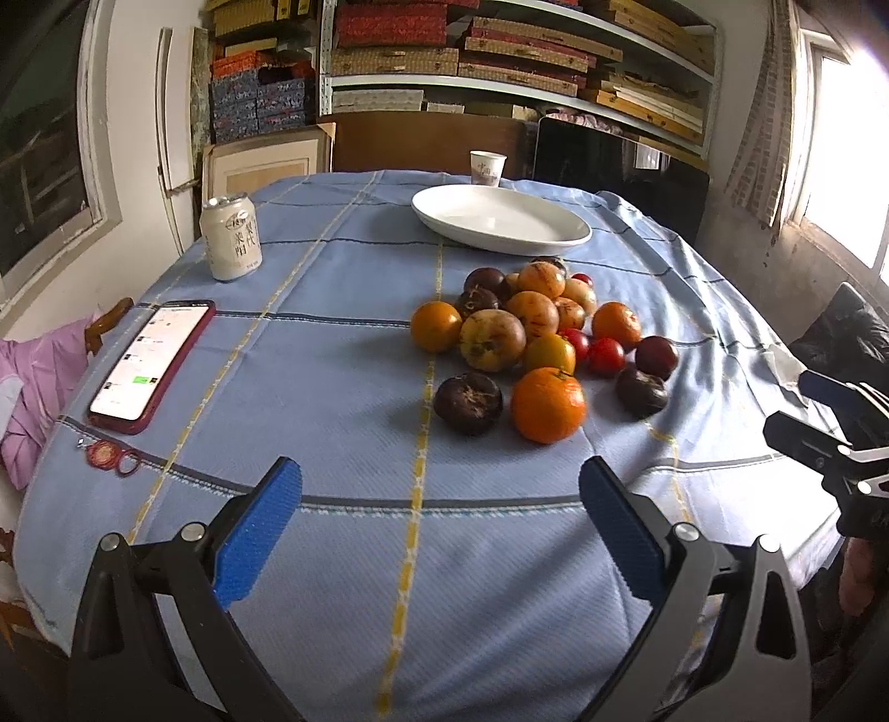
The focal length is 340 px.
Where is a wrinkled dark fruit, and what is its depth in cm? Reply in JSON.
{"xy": [467, 402], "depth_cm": 19.4}
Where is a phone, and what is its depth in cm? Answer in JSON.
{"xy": [149, 377], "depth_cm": 20.0}
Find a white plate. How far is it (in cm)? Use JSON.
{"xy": [492, 219], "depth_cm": 48.8}
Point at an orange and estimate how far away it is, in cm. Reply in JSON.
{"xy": [548, 407], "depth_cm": 17.9}
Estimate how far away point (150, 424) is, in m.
0.179
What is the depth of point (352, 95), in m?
1.098
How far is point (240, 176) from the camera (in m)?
1.153
